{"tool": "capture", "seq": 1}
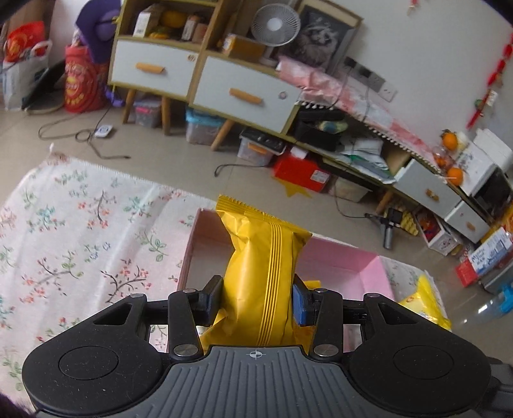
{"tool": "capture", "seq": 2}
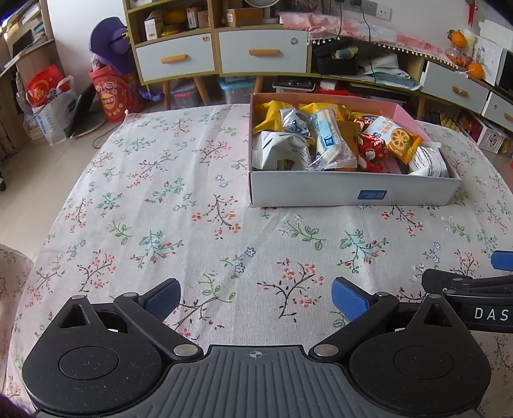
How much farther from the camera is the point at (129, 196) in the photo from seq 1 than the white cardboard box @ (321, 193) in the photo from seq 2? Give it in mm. 48 millimetres
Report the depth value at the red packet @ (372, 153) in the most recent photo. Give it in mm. 206 millimetres
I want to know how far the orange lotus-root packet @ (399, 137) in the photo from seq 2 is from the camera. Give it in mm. 228 millimetres
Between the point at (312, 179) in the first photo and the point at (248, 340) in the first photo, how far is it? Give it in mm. 942 millimetres
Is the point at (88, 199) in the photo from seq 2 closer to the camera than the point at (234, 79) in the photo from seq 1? yes
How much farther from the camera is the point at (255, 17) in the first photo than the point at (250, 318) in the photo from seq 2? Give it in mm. 461 millimetres
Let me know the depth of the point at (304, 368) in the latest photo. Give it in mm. 53 millimetres
